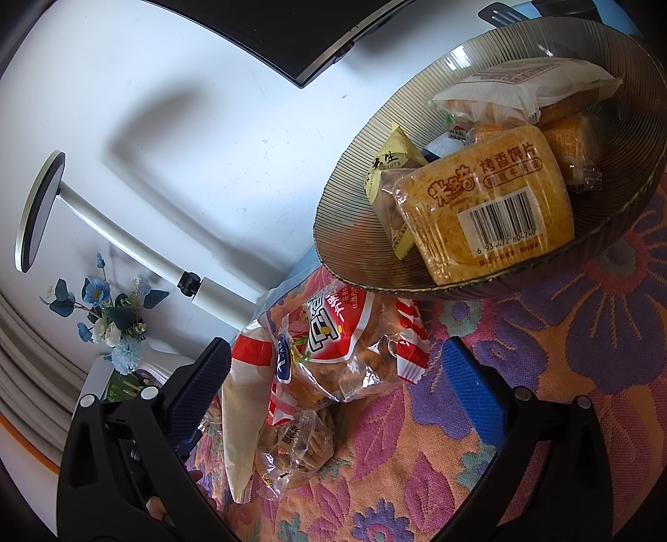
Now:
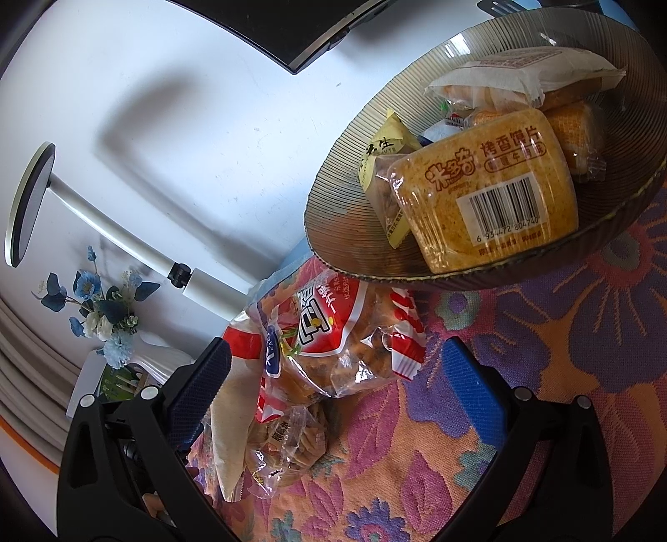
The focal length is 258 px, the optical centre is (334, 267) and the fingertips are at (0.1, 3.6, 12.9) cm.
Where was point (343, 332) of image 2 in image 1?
[351, 339]
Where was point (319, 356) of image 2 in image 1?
[328, 363]
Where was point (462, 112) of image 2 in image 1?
[465, 124]
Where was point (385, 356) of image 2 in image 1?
[391, 362]
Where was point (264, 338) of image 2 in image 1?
[274, 345]
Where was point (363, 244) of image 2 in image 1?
[370, 255]
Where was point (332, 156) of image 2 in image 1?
[339, 168]
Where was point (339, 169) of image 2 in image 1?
[346, 182]
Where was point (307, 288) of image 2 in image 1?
[316, 298]
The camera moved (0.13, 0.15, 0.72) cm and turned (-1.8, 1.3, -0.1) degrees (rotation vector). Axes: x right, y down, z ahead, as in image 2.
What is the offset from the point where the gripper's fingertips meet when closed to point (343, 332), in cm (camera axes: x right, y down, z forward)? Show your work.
Same point in image 1: (351, 339)
Lens distortion: small
Without the rotation = (351, 339) rotated by (1.8, -1.3, 0.1) degrees = (345, 330)
Parallax in x = 345 − 343 = 2 px, too small to triangulate
Depth by eye ≈ 12.3 cm
Right of the camera = (x − centre x) × depth ÷ focal length = (343 − 334) × 12.3 ÷ 258 = 0.4 cm
Down from the camera = (y − centre y) × depth ÷ focal length = (332 − 267) × 12.3 ÷ 258 = 3.1 cm
From the fingertips = (right, down, depth) − fingertips = (0.4, 3.1, 12.3) − (0.1, 3.6, 12.9) = (0.3, -0.5, -0.6) cm
Would closing now pinch that exact spot? yes
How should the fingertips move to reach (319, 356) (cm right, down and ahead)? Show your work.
Same point in image 1: (328, 363)
Lens distortion: small
Without the rotation = (328, 363) rotated by (1.8, -1.3, 0.1) degrees = (322, 354)
Parallax in x = 322 − 319 = 3 px, too small to triangulate
Depth by eye ≈ 13.0 cm
Right of the camera ≈ -0.8 cm
Down from the camera ≈ 4.7 cm
From the fingertips = (right, down, depth) − fingertips = (-0.8, 4.7, 13.0) − (0.1, 3.6, 12.9) = (-0.9, 1.1, 0.1) cm
Would closing now pinch that exact spot? maybe
